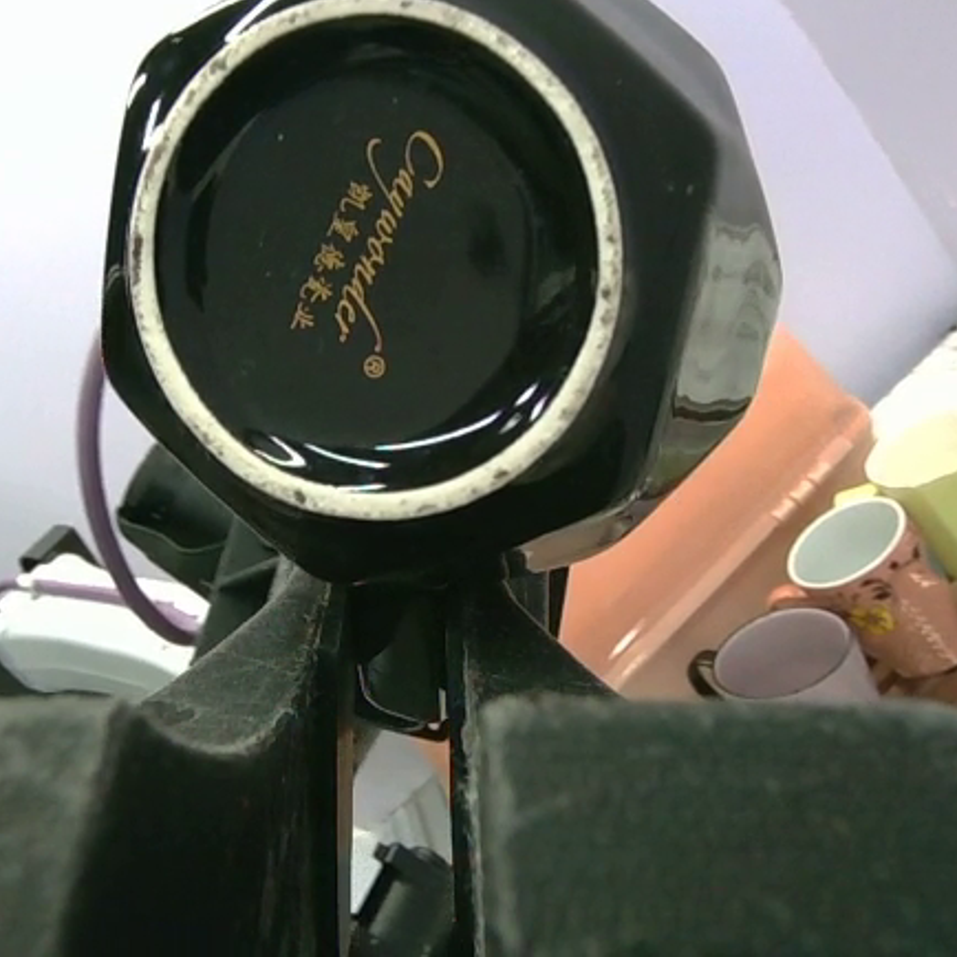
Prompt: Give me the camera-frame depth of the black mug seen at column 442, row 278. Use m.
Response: 0.095 metres

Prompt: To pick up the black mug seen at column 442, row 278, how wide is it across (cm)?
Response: 7.3 centimetres

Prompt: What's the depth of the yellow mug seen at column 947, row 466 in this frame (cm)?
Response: 54.0 centimetres

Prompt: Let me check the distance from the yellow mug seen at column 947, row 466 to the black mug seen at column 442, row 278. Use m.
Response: 0.545 metres

